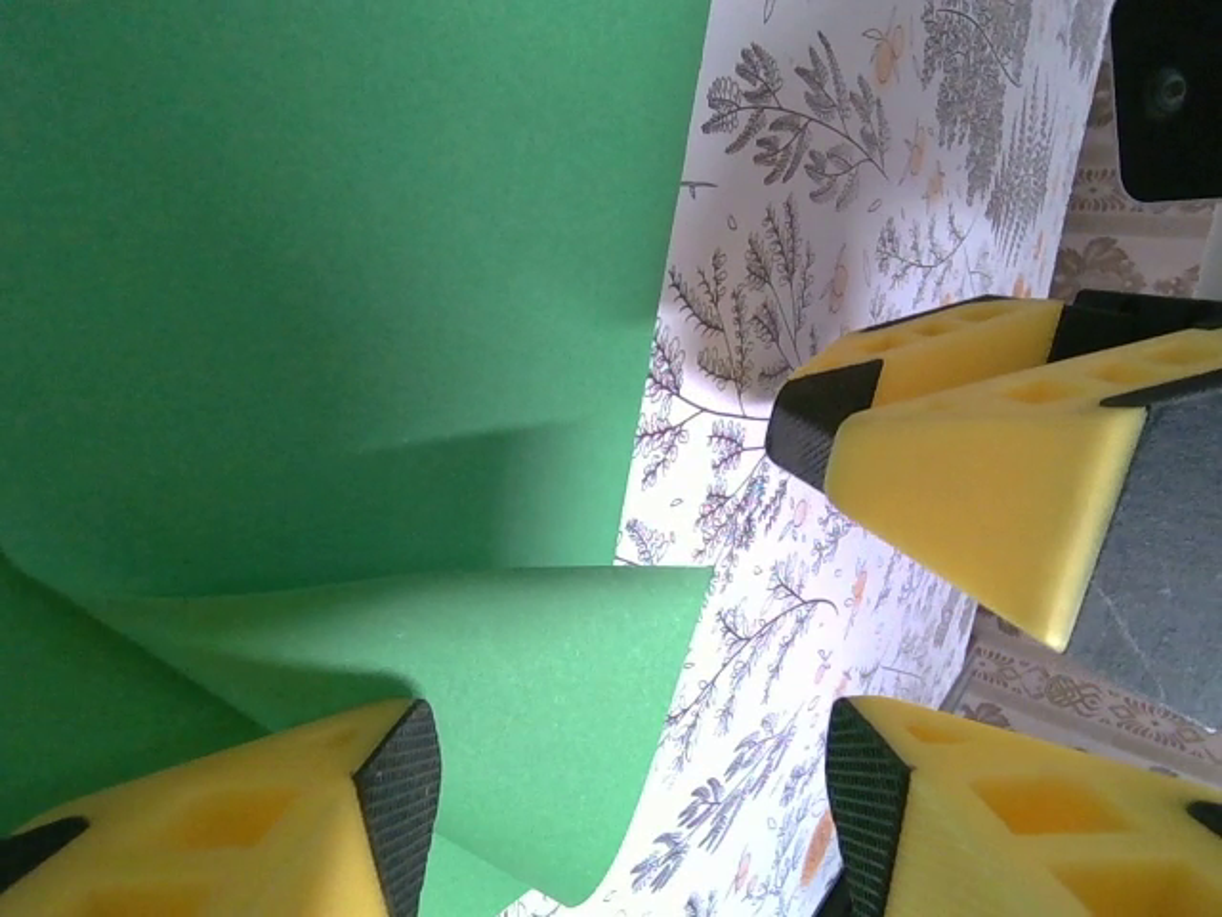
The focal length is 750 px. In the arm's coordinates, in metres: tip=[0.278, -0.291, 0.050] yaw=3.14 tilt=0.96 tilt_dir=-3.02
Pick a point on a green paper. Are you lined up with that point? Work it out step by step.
Green paper: pixel (337, 644)
Going straight down, the gripper lands at: (499, 670)
Gap right in the picture ≈ -0.022 m
Gap up in the picture ≈ 0.014 m
Picture right, in the arm's axes = (cos(yaw), sin(yaw)) = (cos(3.14), sin(3.14)) = (-1.000, 0.002)
Picture up, in the arm's axes = (-sin(yaw), cos(yaw)) = (-0.002, -1.000)
Move = gap right × picture right + gap up × picture up = -0.022 × (-1.000, 0.002) + 0.014 × (-0.002, -1.000) = (0.022, -0.014) m
Goal = tip + move = (0.278, -0.291) + (0.022, -0.014) = (0.300, -0.305) m
Distance to move = √(0.022² + (-0.014)²) = 0.026 m
Lined up (within 0.02 m)? 0.026 ≥ 0.02, so no
